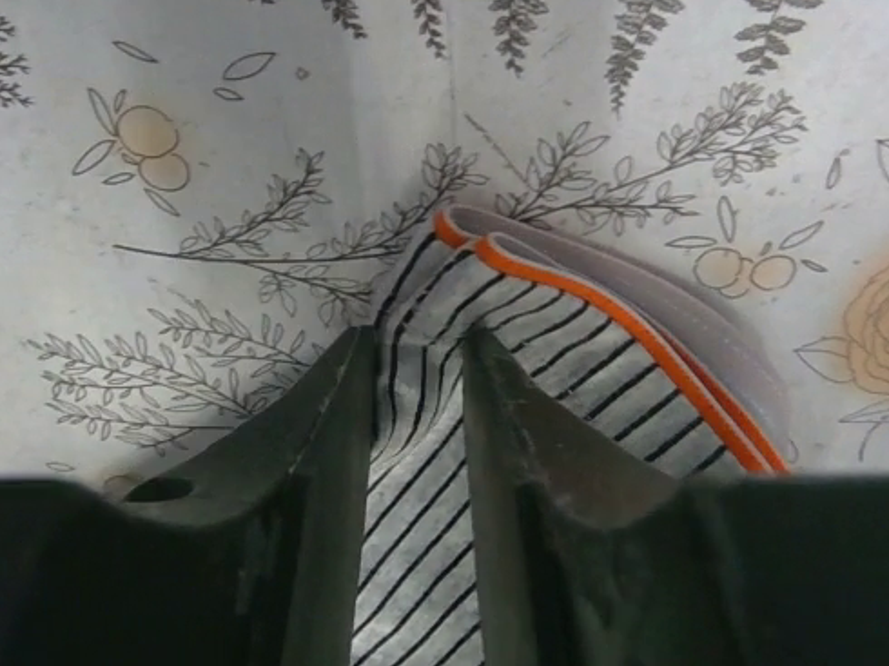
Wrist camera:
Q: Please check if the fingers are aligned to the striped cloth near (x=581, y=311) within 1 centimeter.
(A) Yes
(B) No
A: B
